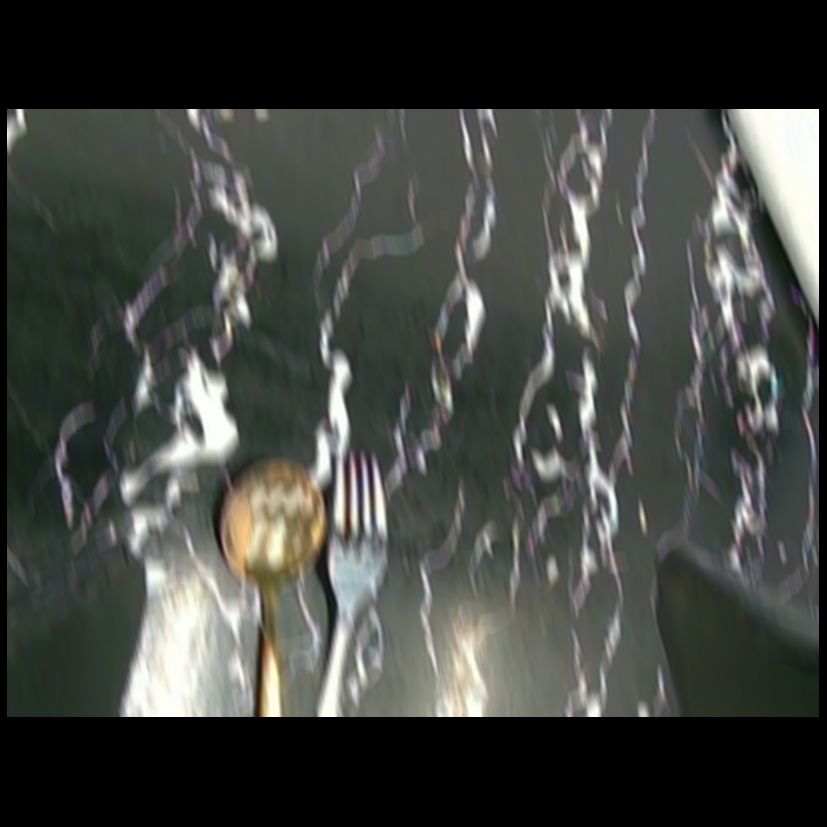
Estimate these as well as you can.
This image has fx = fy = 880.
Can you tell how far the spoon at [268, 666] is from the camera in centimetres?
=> Close to 33.3 cm.
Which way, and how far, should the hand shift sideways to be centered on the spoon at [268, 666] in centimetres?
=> Maybe 5.5 cm to the left.
